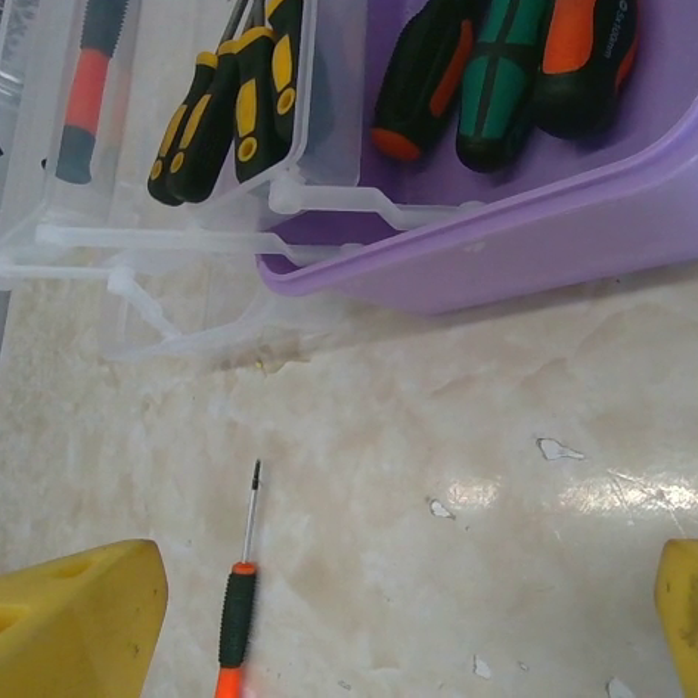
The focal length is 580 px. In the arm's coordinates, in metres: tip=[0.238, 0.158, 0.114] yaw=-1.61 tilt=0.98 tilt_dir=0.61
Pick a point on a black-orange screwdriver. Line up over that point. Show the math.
Black-orange screwdriver: at (592, 40)
Going straight down, the gripper lands at: (646, 542)
Offset right in the image ≈ 0.012 m, after correcting for the viewing angle (in raw pixels, the point is left of the landing spot)
Offset up in the image ≈ 0.149 m
Image right, in the arm's axes = (cos(yaw), sin(yaw)) = (cos(-1.61), sin(-1.61)) = (-0.039, -0.999)
Image up, in the arm's axes = (-sin(yaw), cos(yaw)) = (0.999, -0.039)
Move = offset right × image right + offset up × image up = 0.012 × (-0.039, -0.999) + 0.149 × (0.999, -0.039) = (0.148, -0.018) m
Target = tip + move = (0.238, 0.158) + (0.148, -0.018) = (0.386, 0.140) m
Distance to move = √(0.148² + (-0.018)²) = 0.149 m
Already lined up (within 0.02 m)? 0.149 ≥ 0.02, so no
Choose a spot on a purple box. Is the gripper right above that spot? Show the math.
Purple box: at (667, 189)
Going straight down, the gripper lands at: (646, 542)
Offset right in the image ≈ 0.036 m
Offset up in the image ≈ 0.071 m
Image right, in the arm's axes = (cos(yaw), sin(yaw)) = (cos(-1.61), sin(-1.61)) = (-0.039, -0.999)
Image up, in the arm's axes = (-sin(yaw), cos(yaw)) = (0.999, -0.039)
Move = offset right × image right + offset up × image up = 0.036 × (-0.039, -0.999) + 0.071 × (0.999, -0.039) = (0.070, -0.039) m
Target = tip + move = (0.238, 0.158) + (0.070, -0.039) = (0.308, 0.119) m
Distance to move = √(0.070² + (-0.039)²) = 0.080 m
Lined up (within 0.02 m)? 0.080 ≥ 0.02, so no
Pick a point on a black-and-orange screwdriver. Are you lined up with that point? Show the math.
Black-and-orange screwdriver: at (241, 583)
Going straight down, the gripper lands at: (646, 542)
Offset right in the image ≈ -0.188 m
Offset up in the image ≈ -0.024 m
Image right, in the arm's axes = (cos(yaw), sin(yaw)) = (cos(-1.61), sin(-1.61)) = (-0.039, -0.999)
Image up, in the arm's axes = (-sin(yaw), cos(yaw)) = (0.999, -0.039)
Move = offset right × image right + offset up × image up = -0.188 × (-0.039, -0.999) + (-0.024) × (0.999, -0.039) = (-0.017, 0.189) m
Target = tip + move = (0.238, 0.158) + (-0.017, 0.189) = (0.221, 0.347) m
Distance to move = √((-0.017)² + 0.189²) = 0.190 m
Lined up (within 0.02 m)? 0.190 ≥ 0.02, so no
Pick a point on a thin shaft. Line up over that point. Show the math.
Thin shaft: at (254, 487)
Going straight down, the gripper lands at: (646, 542)
Offset right in the image ≈ -0.185 m
Offset up in the image ≈ 0.021 m
Image right, in the arm's axes = (cos(yaw), sin(yaw)) = (cos(-1.61), sin(-1.61)) = (-0.039, -0.999)
Image up, in the arm's axes = (-sin(yaw), cos(yaw)) = (0.999, -0.039)
Move = offset right × image right + offset up × image up = -0.185 × (-0.039, -0.999) + 0.021 × (0.999, -0.039) = (0.028, 0.184) m
Target = tip + move = (0.238, 0.158) + (0.028, 0.184) = (0.266, 0.342) m
Distance to move = √(0.028² + 0.184²) = 0.186 m
Already lined up (within 0.02 m)? 0.186 ≥ 0.02, so no
